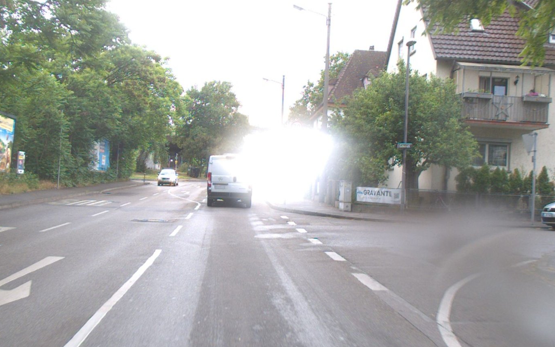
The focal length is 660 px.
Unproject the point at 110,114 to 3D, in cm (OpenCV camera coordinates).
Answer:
(-991, -332, 3842)

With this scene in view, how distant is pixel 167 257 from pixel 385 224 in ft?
40.3

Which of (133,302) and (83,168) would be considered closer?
(133,302)

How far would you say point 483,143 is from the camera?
28.8 m

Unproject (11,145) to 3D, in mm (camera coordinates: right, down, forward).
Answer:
(-12120, -1212, 29218)

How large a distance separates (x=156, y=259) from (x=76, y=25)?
923 centimetres

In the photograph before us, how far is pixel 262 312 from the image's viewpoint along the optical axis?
24.1ft

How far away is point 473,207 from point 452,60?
21.9 feet

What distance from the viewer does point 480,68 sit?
2717 centimetres

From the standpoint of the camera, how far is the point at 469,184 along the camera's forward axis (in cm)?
2513

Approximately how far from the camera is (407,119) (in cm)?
2485

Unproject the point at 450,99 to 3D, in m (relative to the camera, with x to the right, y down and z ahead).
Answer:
(6.70, -2.76, 25.91)

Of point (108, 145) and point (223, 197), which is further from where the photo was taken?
point (108, 145)

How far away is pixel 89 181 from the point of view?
43006mm

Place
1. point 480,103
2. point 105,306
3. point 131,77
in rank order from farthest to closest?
point 131,77 → point 480,103 → point 105,306

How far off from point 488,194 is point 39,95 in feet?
66.1

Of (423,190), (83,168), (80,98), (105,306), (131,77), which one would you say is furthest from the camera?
(131,77)

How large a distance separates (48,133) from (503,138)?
75.0 ft

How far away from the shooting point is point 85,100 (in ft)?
128

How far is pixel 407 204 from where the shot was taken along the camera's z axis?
82.1ft

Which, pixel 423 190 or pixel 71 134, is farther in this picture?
pixel 71 134

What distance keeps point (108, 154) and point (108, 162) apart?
0.68 metres

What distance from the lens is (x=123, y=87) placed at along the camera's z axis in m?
47.6
